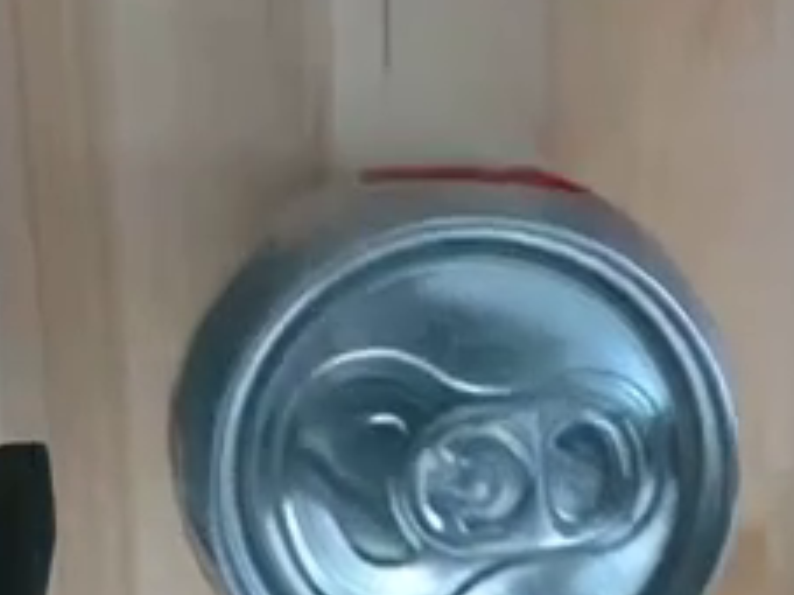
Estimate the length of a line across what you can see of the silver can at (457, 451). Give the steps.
Real size ~ 5.8 cm
Endpoints: (176, 451), (736, 451)
Size in the image = 736 - 176 = 560 px
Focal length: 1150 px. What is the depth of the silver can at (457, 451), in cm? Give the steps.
Depth = focal length * real size / size in the image = 1150 * 5.8 / 560 = 11.9 cm
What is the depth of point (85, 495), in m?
0.239
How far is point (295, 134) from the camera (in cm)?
23.2
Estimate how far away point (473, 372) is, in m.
0.116
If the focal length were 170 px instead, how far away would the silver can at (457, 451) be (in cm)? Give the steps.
Depth = focal length * real size / size in the image = 170 * 5.8 / 560 = 1.8 cm
